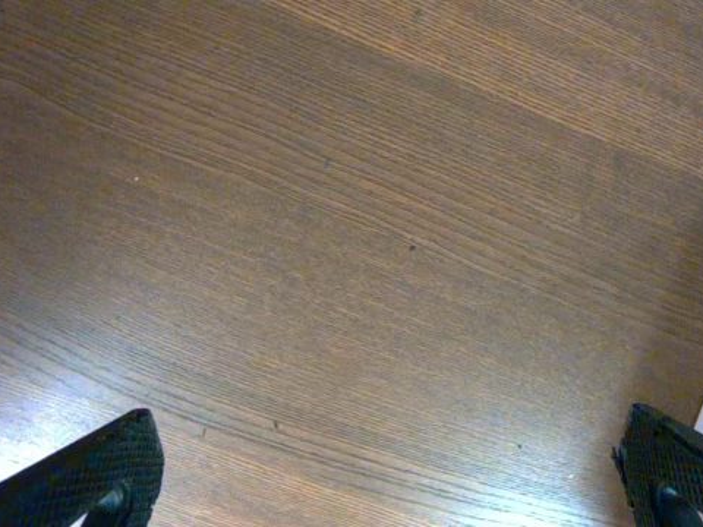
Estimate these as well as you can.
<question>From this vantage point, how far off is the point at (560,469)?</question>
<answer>12.3in</answer>
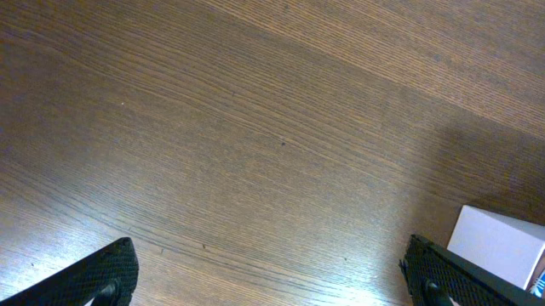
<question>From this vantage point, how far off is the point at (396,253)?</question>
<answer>12.7in</answer>
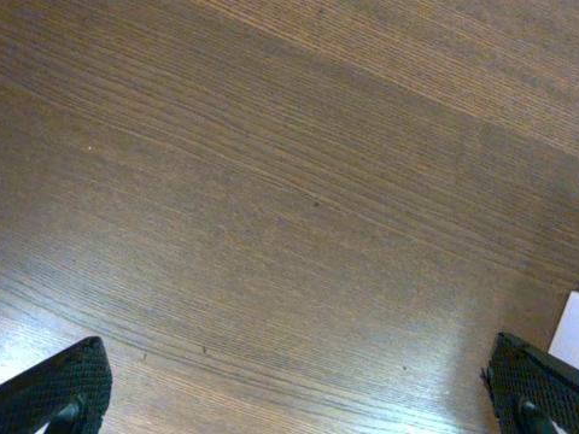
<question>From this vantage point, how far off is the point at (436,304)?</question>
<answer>12.3in</answer>
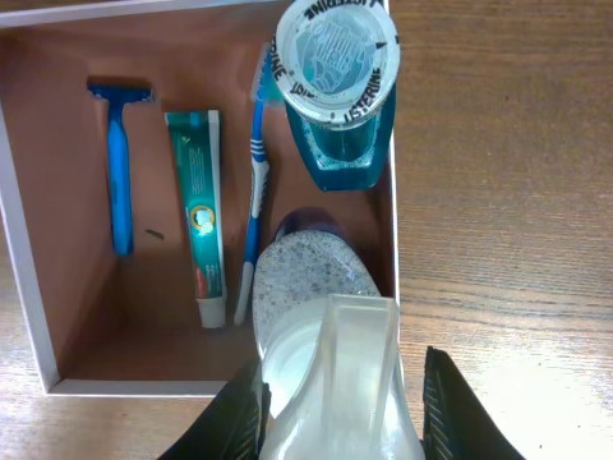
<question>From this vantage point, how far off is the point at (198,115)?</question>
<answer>10.7in</answer>
